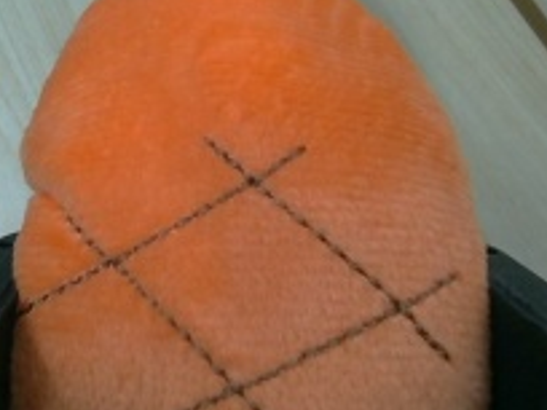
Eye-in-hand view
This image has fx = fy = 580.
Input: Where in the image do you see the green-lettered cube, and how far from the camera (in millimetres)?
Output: Not visible
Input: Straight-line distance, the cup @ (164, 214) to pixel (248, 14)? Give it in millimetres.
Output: Cup not visible
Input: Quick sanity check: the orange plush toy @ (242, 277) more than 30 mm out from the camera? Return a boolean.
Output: True
